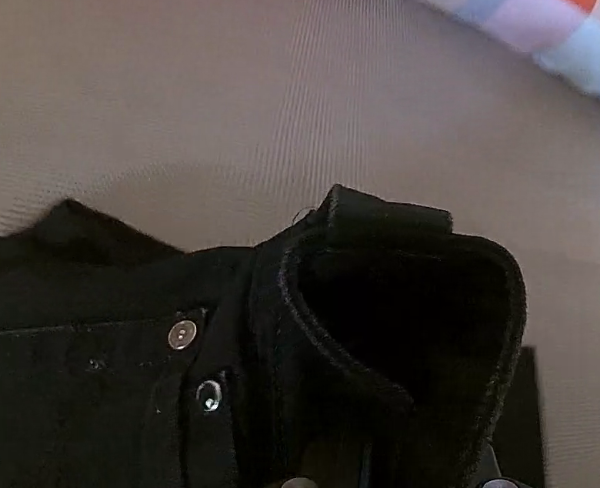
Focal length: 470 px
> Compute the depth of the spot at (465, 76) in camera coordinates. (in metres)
Around 0.368 m.
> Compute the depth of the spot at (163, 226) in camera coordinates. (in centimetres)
21.7 cm.
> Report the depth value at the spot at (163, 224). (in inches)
Estimated at 8.6 in.
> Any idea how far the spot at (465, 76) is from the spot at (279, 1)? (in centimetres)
Roughly 16.7 cm.
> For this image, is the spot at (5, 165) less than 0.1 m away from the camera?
no
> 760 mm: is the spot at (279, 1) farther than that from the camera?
no
